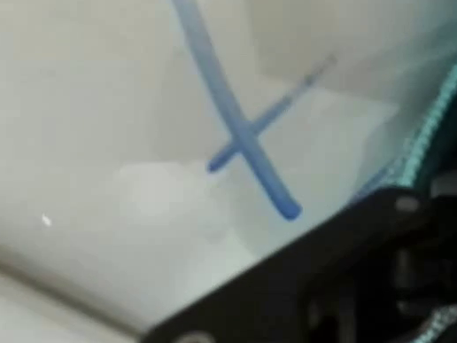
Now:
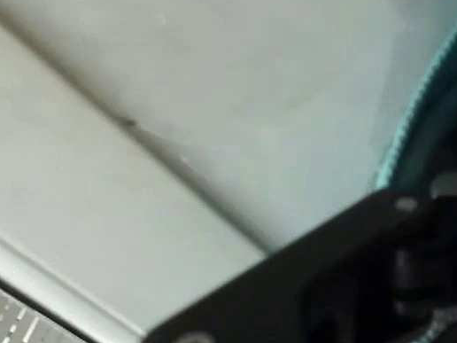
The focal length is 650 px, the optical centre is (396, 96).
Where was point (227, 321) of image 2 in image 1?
on the gripper
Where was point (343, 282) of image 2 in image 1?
on the gripper
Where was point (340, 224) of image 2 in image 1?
on the gripper
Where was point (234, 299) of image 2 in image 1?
on the gripper
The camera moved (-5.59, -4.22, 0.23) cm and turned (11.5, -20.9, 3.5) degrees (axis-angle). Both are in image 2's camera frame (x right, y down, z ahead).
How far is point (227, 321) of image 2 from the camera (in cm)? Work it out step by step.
Same point in image 1: it moves with the camera, so can't triangulate
Estimated depth ≈ 8.8 cm
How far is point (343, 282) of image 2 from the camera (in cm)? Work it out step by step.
Same point in image 1: it moves with the camera, so can't triangulate
Estimated depth ≈ 10.0 cm
